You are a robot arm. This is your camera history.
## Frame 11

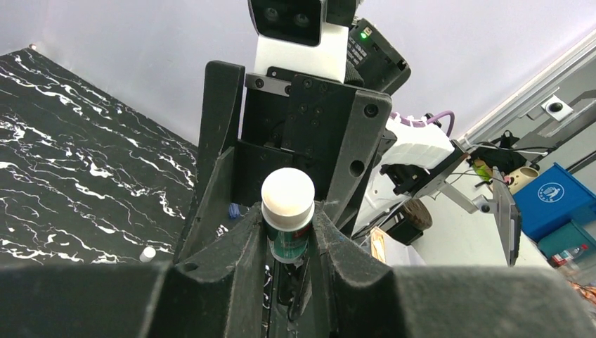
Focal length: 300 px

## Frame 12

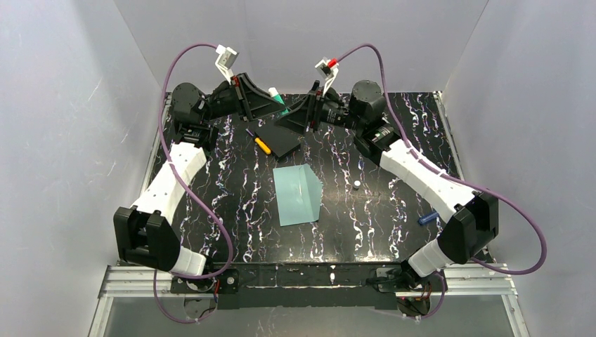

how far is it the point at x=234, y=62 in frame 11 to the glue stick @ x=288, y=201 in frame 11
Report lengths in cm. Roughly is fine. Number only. 70
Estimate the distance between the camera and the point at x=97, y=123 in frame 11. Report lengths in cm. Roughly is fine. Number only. 66
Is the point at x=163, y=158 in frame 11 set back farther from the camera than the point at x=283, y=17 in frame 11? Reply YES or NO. YES
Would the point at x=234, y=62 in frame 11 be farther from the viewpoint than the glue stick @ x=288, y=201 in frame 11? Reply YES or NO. YES
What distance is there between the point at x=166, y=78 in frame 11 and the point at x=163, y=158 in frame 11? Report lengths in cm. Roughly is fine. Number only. 21
